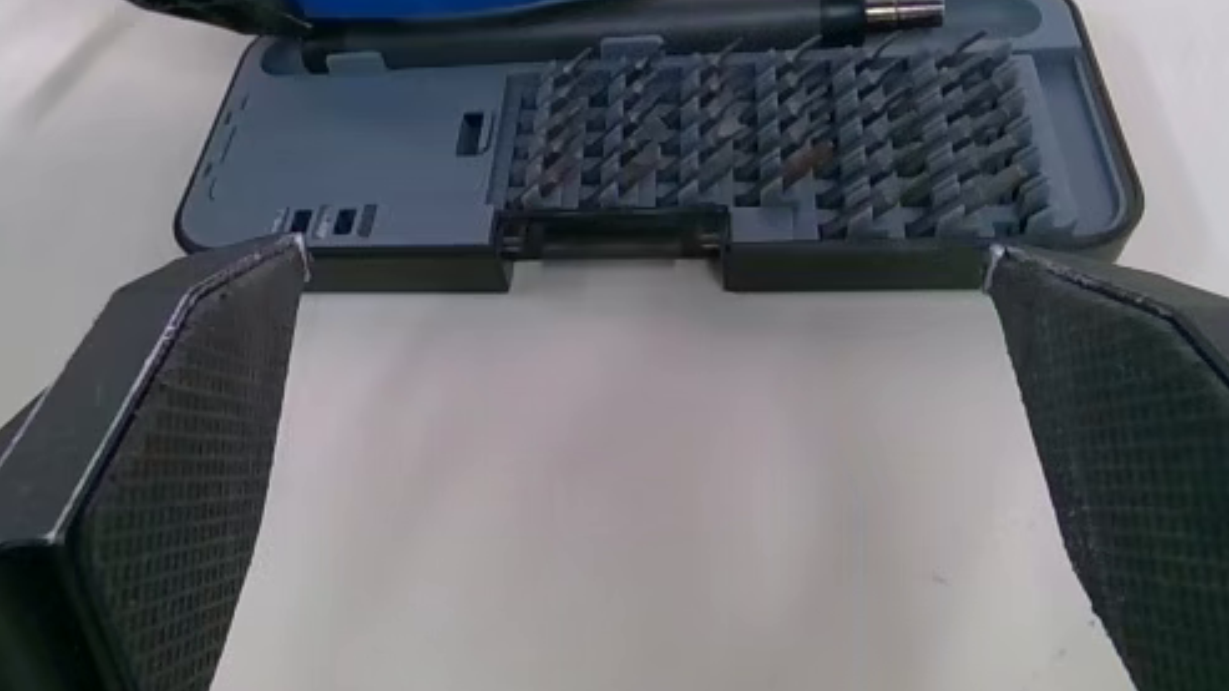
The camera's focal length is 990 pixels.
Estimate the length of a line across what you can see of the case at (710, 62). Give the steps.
Real span ≈ 20.6 cm
Edges: (220, 114), (1083, 24)
Apparent span = √((1083 − 220)² + (114 − 24)²) = 868 px
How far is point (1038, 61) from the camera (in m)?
0.217
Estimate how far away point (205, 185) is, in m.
0.241
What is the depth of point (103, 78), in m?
0.300
